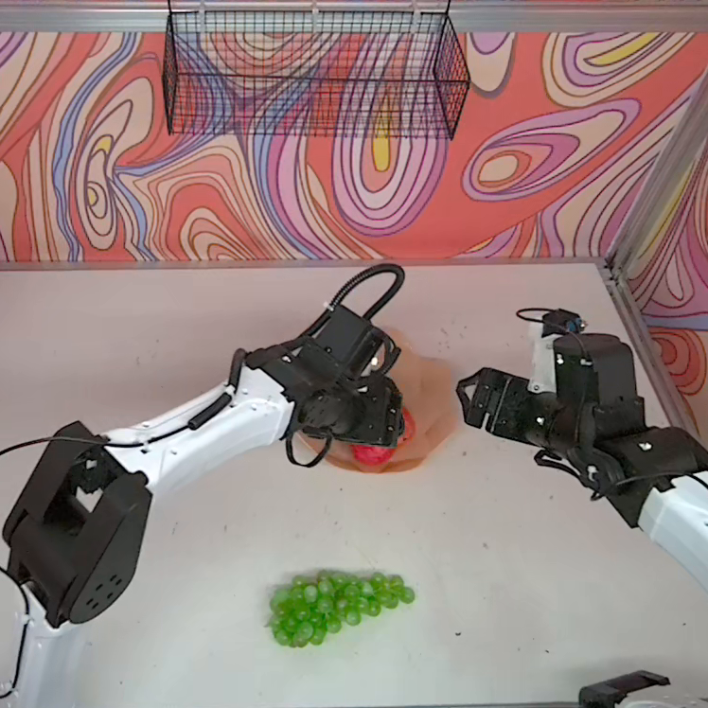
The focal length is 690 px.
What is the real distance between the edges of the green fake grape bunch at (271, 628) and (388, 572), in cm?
15.6
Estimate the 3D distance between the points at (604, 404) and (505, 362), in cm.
51.0
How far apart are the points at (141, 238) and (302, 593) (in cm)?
69.0
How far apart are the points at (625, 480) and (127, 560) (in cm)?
40.8
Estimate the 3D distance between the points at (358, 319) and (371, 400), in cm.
13.5
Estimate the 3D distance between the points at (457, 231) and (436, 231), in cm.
3.6
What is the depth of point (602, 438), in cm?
61.5
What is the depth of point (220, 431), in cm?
57.8
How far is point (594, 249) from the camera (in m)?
1.290
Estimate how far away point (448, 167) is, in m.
1.149
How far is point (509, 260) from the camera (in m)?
1.291
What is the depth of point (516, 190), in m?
1.177
